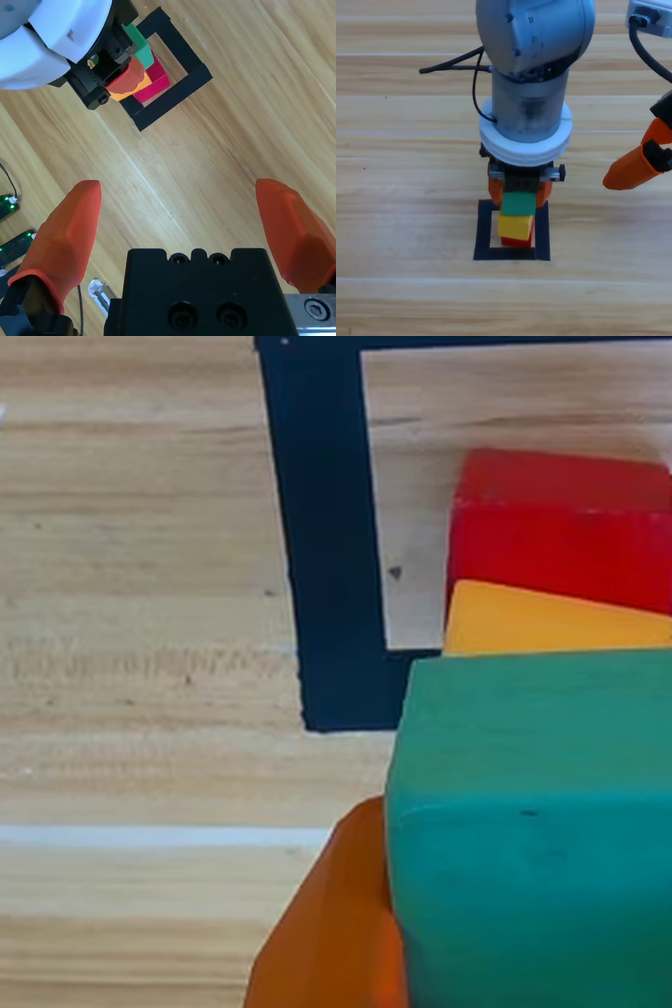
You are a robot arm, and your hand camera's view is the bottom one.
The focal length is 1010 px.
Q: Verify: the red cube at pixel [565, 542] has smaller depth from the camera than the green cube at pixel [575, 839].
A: No.
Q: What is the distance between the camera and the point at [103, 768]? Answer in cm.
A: Its depth is about 25.4 cm.
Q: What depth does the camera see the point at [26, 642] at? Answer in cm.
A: I'd estimate 24.4 cm.
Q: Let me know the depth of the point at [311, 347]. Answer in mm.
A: 205 mm, roughly.
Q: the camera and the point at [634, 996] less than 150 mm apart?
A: Yes.
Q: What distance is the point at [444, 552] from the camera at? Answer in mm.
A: 215 mm from the camera.
